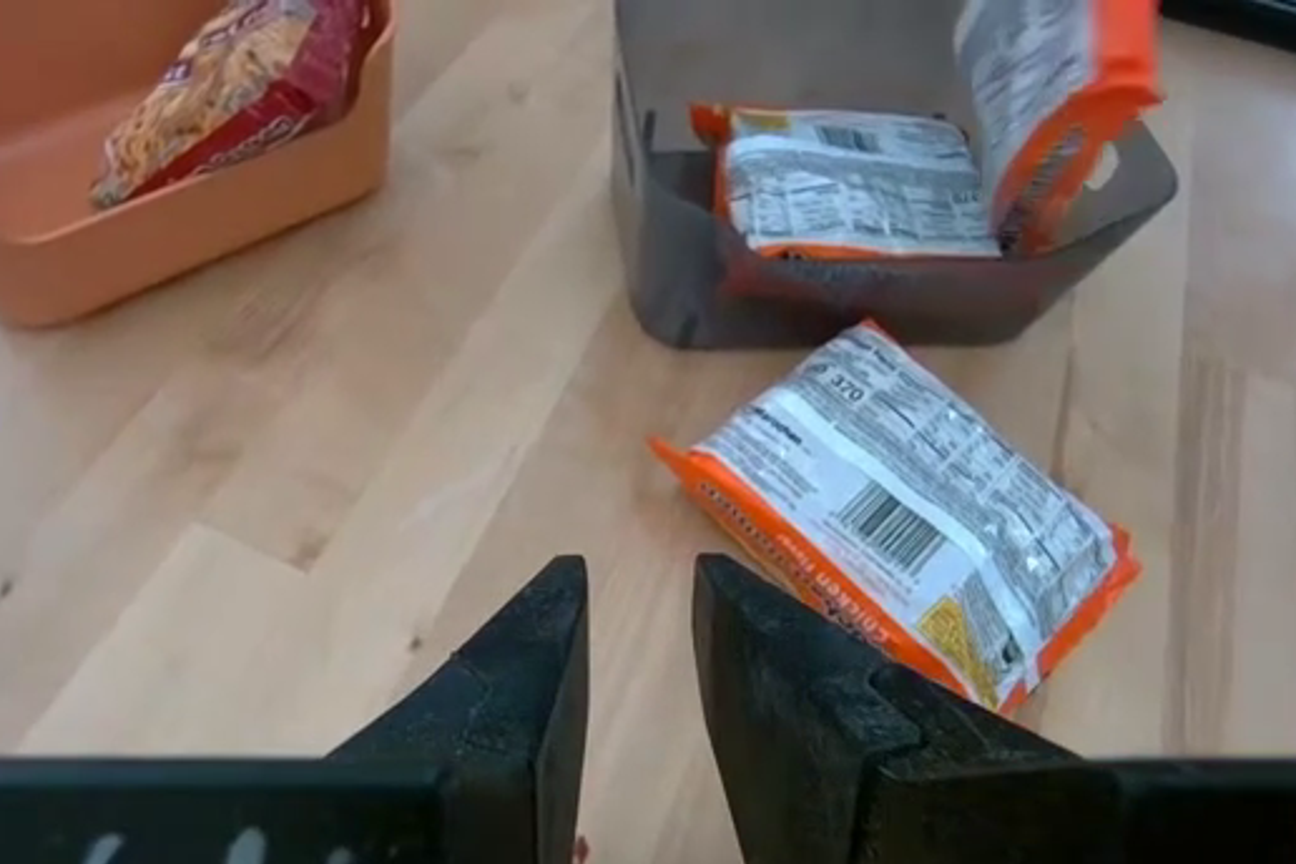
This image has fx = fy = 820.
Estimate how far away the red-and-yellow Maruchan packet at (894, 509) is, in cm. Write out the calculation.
Physical size ≈ 13.6 cm
Opposite edges: (759, 397), (1069, 653)
Apparent size = √((1069 - 759)² + (653 - 397)²) = 402 px
Distance = focal length · physical size / apparent size = 820 · 13.6 / 402 = 27.7 cm
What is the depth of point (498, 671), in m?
0.072
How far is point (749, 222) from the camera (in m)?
0.330
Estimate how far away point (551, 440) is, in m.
0.311
